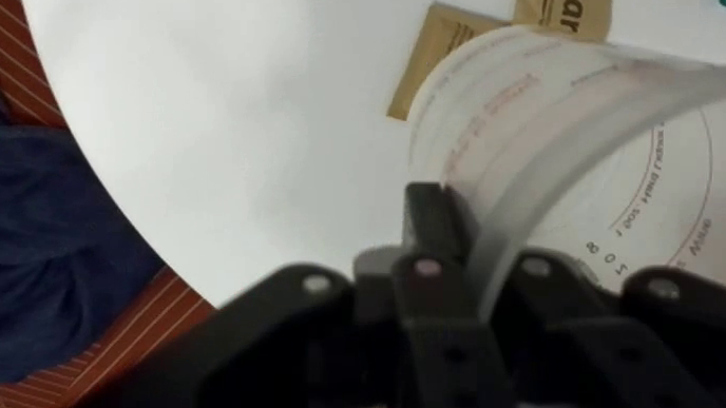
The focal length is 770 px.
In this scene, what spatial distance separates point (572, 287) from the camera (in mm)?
127

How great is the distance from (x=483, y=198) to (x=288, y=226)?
0.296 meters

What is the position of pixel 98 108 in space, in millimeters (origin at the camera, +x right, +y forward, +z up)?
(-143, 405, 52)

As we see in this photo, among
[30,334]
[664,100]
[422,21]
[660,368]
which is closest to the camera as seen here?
[660,368]

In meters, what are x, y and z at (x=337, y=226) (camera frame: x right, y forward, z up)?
(-0.015, 0.440, -0.012)

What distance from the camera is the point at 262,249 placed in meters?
0.446

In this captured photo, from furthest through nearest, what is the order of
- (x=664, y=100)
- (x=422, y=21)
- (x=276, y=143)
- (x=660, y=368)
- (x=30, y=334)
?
(x=30, y=334) → (x=276, y=143) → (x=422, y=21) → (x=664, y=100) → (x=660, y=368)

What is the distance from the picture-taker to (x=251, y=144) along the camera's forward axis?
41.6 cm

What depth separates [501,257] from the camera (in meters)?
0.136

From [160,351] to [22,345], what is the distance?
2.372ft

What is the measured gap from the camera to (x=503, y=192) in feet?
0.468

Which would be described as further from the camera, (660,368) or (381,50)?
(381,50)

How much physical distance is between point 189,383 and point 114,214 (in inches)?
25.74

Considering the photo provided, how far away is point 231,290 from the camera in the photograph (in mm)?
459

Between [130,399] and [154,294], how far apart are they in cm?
71.0

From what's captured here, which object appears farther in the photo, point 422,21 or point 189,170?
point 189,170

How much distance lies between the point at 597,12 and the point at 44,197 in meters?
0.524

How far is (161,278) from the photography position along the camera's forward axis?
0.770 meters

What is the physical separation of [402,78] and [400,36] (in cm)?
2.2

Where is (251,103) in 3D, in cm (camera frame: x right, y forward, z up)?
(-5.9, 40.5, 5.3)

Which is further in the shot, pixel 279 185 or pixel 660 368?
pixel 279 185

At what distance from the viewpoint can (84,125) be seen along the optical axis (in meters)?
0.409

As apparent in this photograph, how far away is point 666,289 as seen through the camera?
12.5 cm
